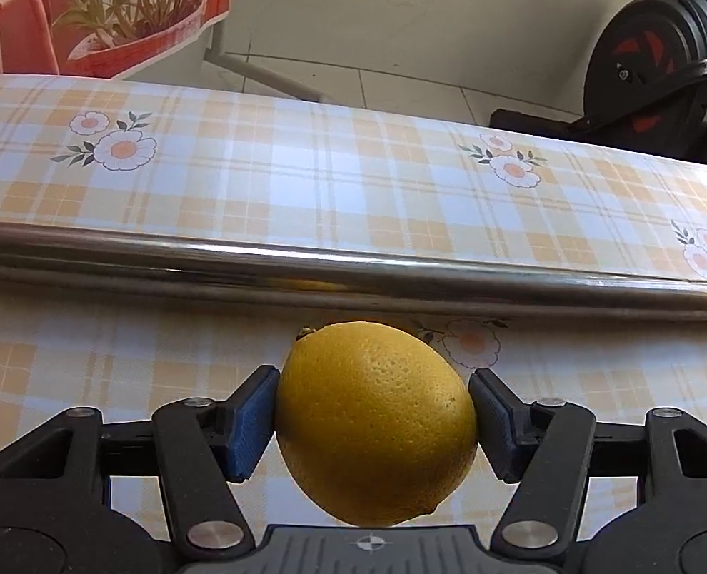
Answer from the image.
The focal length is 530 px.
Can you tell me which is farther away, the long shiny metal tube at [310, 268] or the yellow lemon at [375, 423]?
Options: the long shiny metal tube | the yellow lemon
the long shiny metal tube
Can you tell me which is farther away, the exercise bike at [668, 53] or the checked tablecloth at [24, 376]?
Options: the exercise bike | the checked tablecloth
the exercise bike
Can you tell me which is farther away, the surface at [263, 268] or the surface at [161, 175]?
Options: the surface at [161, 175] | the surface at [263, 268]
the surface at [161, 175]
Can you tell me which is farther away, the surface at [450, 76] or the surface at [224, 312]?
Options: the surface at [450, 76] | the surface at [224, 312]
the surface at [450, 76]
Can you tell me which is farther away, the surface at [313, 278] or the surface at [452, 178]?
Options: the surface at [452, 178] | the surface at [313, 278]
the surface at [452, 178]
